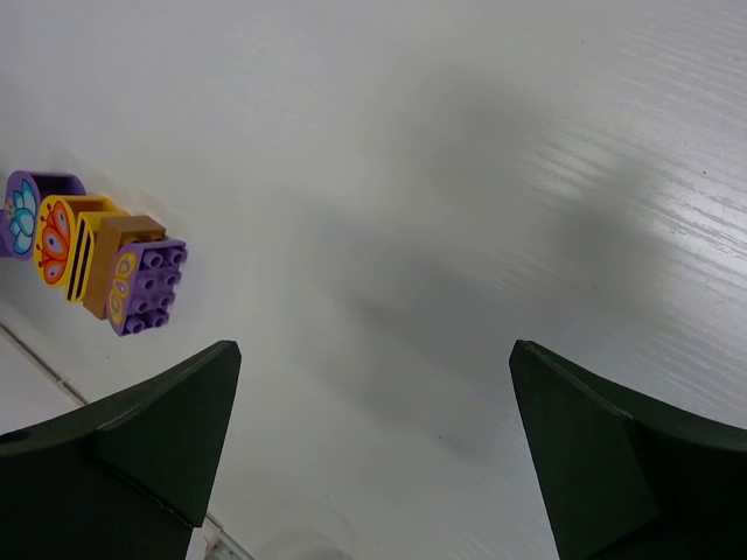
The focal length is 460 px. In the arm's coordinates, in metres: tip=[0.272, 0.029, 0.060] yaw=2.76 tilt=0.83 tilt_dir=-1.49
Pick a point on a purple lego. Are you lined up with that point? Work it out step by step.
Purple lego: pixel (146, 274)
Going straight down, the gripper lands at: (442, 313)
Error right in the picture ≈ -0.171 m
Error up in the picture ≈ 0.013 m
Picture right, in the arm's axes = (cos(yaw), sin(yaw)) = (cos(2.76), sin(2.76)) = (-0.928, 0.372)
Picture up, in the arm's axes = (-sin(yaw), cos(yaw)) = (-0.372, -0.928)
Move = error right · picture right + error up · picture up = -0.171 · (-0.928, 0.372) + 0.013 · (-0.372, -0.928) = (0.154, -0.076) m
Target = tip + move = (0.272, 0.029) + (0.154, -0.076) = (0.426, -0.047) m
Length of the move = √(0.154² + (-0.076)²) = 0.172 m
Lined up (within 0.02 m)? 0.172 ≥ 0.02, so no
